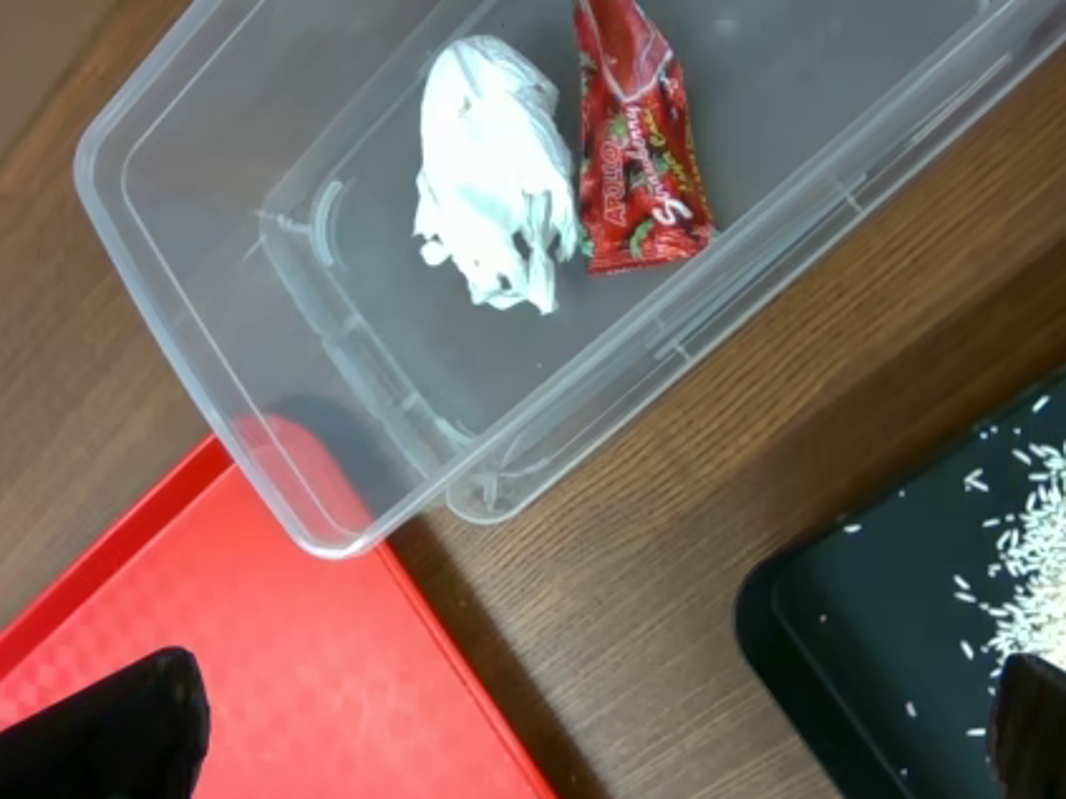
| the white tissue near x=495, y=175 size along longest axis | 10.1 centimeters |
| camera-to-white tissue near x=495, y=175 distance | 32.0 centimeters |
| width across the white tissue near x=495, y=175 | 6.0 centimeters |
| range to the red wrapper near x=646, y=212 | 31.1 centimeters |
